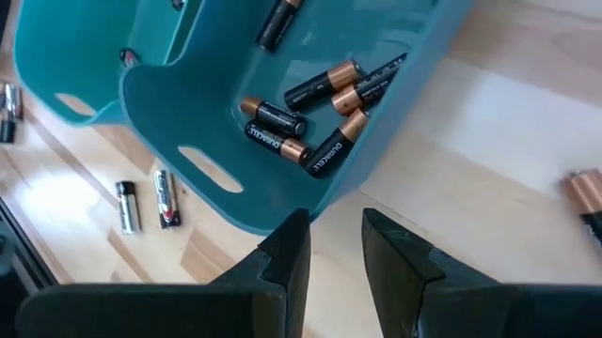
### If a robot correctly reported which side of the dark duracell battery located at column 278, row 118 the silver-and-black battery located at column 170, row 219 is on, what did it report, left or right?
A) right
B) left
B

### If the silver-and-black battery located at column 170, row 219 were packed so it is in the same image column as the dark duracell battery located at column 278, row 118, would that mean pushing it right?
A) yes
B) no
A

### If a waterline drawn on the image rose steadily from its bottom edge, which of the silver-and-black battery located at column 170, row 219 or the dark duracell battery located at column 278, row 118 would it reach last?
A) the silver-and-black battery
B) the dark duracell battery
B

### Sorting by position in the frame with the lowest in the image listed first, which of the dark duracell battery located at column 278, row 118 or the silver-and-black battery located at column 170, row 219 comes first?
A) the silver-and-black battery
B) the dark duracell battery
A

